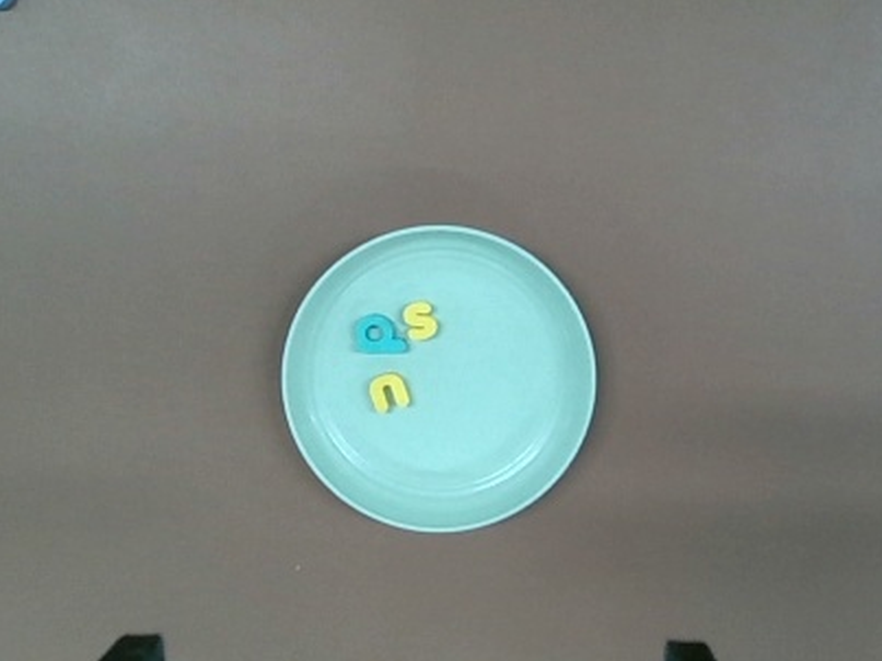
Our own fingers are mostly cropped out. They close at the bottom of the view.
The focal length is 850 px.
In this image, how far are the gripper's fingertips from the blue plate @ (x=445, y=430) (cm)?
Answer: The separation between the fingertips and the blue plate measures 39.9cm.
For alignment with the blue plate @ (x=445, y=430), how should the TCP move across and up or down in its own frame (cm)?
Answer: To center the blue plate @ (x=445, y=430) on the tool axis, the gripper moves 0.7cm to the left and 3.9cm down.
